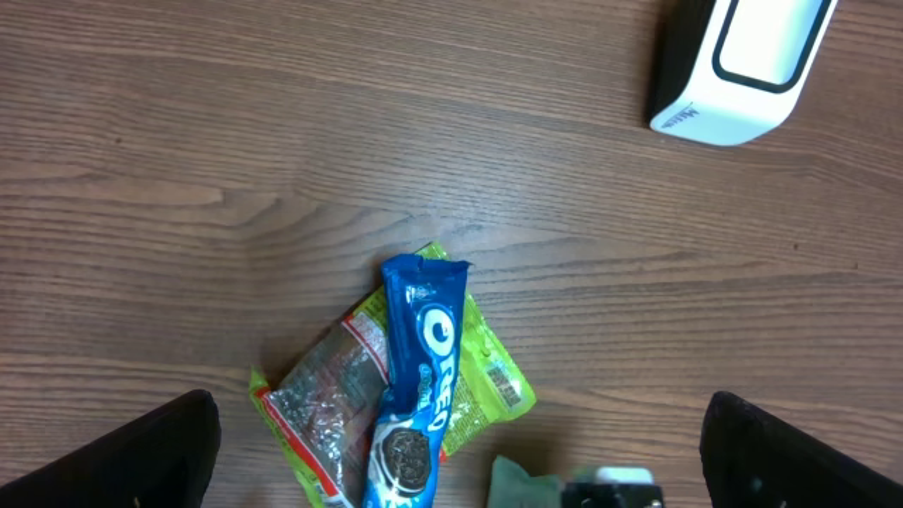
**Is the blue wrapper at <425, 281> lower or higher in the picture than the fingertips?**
higher

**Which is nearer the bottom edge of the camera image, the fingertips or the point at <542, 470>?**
the point at <542, 470>

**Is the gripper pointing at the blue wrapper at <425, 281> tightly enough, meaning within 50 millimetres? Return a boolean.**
false

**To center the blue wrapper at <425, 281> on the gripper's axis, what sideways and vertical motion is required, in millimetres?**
left 18 and down 69

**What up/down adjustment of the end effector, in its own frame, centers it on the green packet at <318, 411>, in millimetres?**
down 143

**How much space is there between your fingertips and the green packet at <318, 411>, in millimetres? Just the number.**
221

